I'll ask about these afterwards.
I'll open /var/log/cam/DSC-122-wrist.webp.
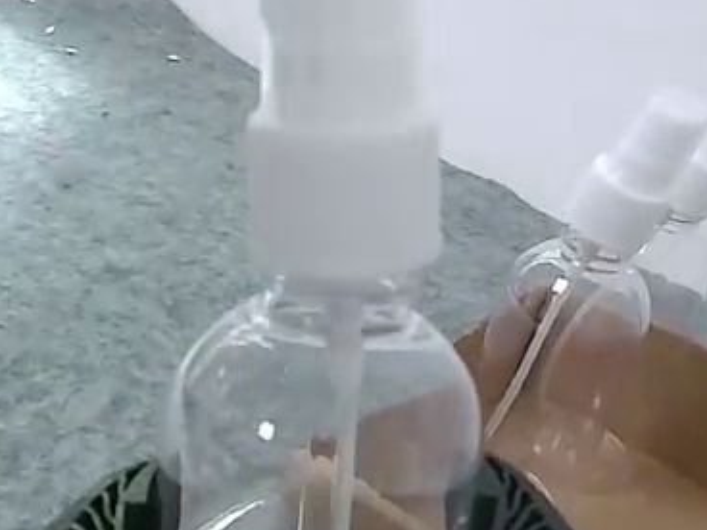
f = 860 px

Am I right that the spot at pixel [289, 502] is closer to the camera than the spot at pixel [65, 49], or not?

Yes

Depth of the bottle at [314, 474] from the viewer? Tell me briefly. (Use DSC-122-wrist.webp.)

121mm from the camera.

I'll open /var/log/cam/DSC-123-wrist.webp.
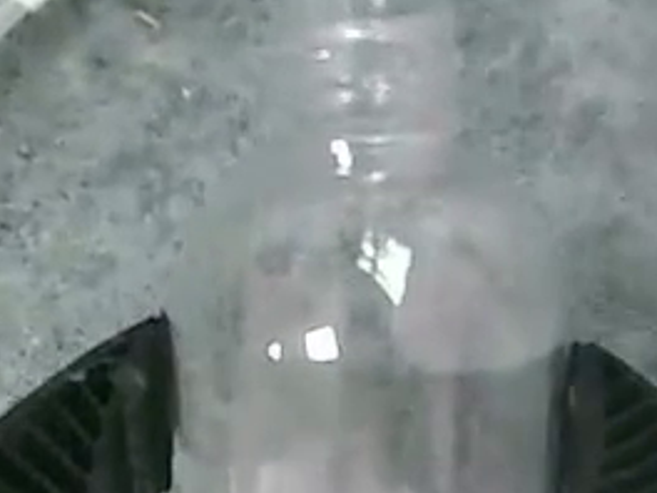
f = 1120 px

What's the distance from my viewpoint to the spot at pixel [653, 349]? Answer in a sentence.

I'd say 152mm.

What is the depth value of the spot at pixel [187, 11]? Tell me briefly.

Close to 131mm.

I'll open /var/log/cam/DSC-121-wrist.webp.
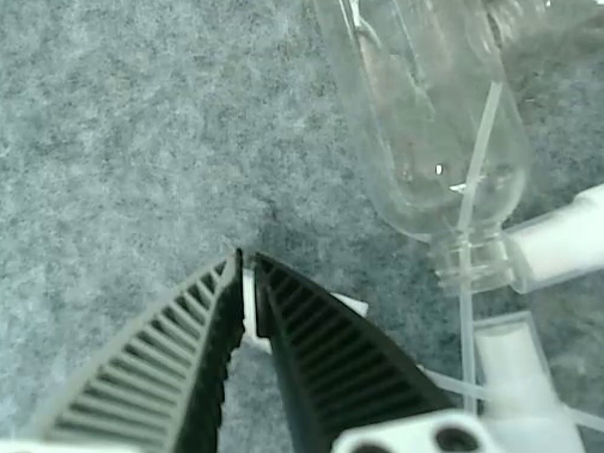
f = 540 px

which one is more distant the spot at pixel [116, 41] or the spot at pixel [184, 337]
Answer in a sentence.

My answer is the spot at pixel [116, 41].

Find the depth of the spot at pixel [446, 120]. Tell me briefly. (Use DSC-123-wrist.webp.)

Looks like 131mm.

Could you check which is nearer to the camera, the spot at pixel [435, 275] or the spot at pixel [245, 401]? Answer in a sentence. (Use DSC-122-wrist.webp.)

The spot at pixel [245, 401] is nearer the lens.

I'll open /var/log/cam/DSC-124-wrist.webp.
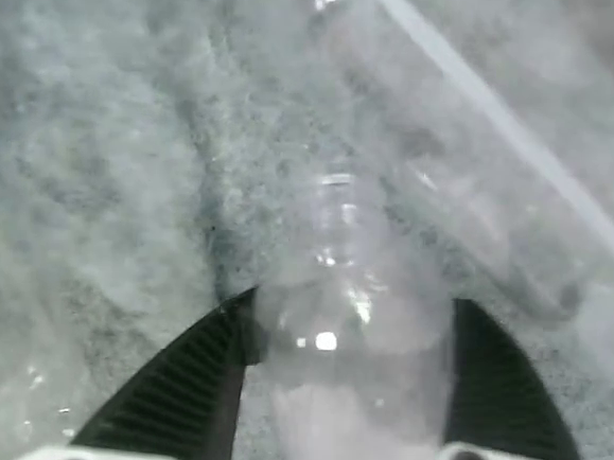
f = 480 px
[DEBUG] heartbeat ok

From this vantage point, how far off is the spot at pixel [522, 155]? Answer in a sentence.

The depth is 108mm.

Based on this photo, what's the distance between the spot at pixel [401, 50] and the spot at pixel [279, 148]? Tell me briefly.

About 34mm.

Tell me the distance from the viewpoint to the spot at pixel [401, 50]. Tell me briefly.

Estimated at 99mm.

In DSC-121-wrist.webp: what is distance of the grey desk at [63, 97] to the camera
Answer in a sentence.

Its depth is about 169mm.

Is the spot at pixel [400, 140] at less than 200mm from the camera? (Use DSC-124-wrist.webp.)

Yes

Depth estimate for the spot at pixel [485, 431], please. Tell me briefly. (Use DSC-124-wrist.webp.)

Roughly 83mm.

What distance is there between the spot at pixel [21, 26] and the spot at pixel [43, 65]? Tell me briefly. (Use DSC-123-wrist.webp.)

roughly 5mm

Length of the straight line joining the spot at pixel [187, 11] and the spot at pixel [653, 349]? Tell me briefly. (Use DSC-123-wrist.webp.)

Straight line: 76mm.

